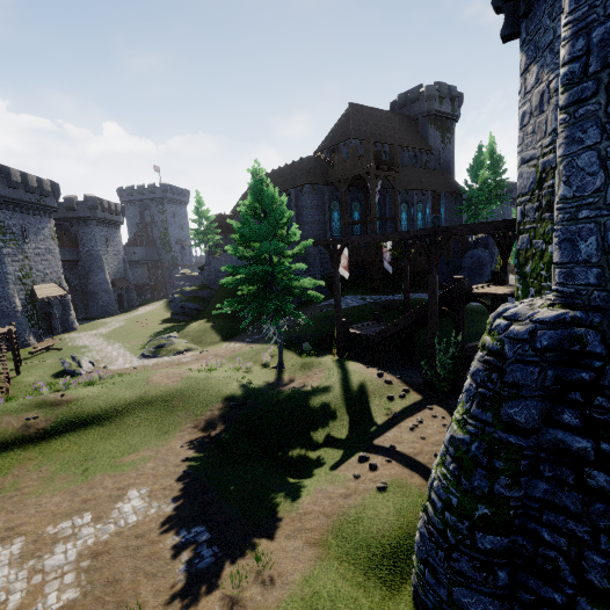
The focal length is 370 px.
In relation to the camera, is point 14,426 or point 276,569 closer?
point 276,569

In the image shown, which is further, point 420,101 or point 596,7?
point 420,101

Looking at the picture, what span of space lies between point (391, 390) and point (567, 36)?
13008 millimetres

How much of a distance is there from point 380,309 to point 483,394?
2438cm

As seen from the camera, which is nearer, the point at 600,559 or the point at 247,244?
the point at 600,559

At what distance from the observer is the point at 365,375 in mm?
17443

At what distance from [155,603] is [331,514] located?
412cm

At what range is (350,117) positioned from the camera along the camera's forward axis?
45403mm

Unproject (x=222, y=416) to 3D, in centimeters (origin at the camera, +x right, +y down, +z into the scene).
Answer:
(-358, 483, 1585)

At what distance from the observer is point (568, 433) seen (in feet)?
16.5

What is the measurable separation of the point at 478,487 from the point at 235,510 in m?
6.84

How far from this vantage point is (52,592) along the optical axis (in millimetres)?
7810

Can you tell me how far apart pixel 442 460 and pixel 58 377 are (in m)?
26.3

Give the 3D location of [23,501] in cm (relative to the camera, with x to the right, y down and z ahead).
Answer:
(-881, 616, 1144)

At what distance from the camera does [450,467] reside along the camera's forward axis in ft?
19.9

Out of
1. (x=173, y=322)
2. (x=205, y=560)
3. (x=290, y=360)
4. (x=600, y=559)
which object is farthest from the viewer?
(x=173, y=322)

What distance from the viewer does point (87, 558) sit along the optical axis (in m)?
8.69

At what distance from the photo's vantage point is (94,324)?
47.7 meters

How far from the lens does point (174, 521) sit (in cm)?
968

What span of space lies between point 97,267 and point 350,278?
37.8 m

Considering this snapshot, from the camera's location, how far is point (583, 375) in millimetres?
4907

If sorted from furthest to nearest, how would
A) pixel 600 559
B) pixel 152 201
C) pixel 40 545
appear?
pixel 152 201
pixel 40 545
pixel 600 559

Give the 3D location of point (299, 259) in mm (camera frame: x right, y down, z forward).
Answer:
(-539, -4424, 36248)
